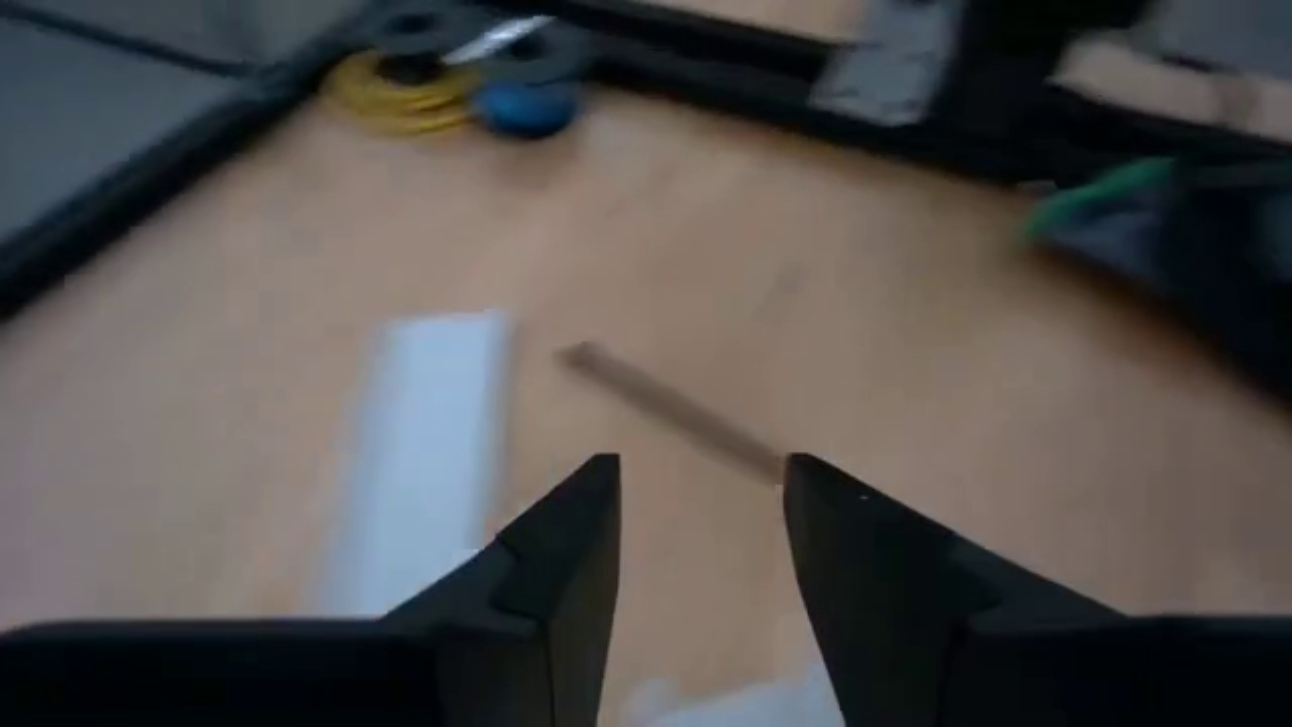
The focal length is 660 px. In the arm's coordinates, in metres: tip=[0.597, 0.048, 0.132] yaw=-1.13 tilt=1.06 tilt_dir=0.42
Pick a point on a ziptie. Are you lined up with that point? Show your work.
Ziptie: pixel (669, 412)
Going straight down, the gripper lands at: (670, 680)
Error right in the image ≈ 0.001 m
Error up in the image ≈ 0.094 m
Image right, in the arm's axes = (cos(yaw), sin(yaw)) = (cos(-1.13), sin(-1.13)) = (0.427, -0.904)
Image up, in the arm's axes = (-sin(yaw), cos(yaw)) = (0.904, 0.427)
Move = error right * image right + error up * image up = 0.001 * (0.427, -0.904) + 0.094 * (0.904, 0.427) = (0.085, 0.039) m
Target = tip + move = (0.597, 0.048) + (0.085, 0.039) = (0.682, 0.087) m
Distance to move = sqrt(0.085^2 + 0.039^2) = 0.094 m
Lined up (within 0.02 m)? 0.094 >= 0.02, so no
